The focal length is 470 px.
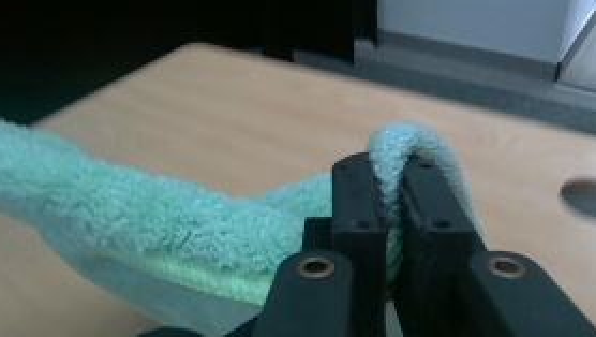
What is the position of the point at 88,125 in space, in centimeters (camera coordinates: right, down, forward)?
(-23.2, -4.8, 54.5)

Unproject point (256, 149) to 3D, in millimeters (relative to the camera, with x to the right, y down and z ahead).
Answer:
(-39, -19, 459)

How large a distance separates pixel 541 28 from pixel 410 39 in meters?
0.510

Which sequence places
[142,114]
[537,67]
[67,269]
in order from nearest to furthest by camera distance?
[67,269] → [142,114] → [537,67]

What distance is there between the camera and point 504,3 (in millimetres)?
1537

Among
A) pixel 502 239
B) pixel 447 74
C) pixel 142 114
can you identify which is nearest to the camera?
pixel 502 239

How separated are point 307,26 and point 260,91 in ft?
3.841

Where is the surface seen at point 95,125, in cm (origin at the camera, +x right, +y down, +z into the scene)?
(-22.5, -4.8, 54.3)

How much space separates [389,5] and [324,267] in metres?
1.928

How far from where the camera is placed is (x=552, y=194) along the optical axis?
35.1 cm

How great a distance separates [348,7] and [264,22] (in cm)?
29.6

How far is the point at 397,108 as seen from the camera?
1.577ft

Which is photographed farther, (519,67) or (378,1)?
(378,1)

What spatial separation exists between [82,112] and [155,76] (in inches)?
4.04

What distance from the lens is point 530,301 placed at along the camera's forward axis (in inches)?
2.37

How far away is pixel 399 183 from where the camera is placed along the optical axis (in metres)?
0.097

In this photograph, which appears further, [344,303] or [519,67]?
[519,67]

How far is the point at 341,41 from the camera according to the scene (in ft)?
5.335

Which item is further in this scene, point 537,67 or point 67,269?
point 537,67

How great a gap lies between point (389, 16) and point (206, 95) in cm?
149.4

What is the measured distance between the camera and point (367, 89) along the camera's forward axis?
52.0cm

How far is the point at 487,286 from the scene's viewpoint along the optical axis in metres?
0.065

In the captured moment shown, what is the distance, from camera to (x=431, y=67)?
1759 mm
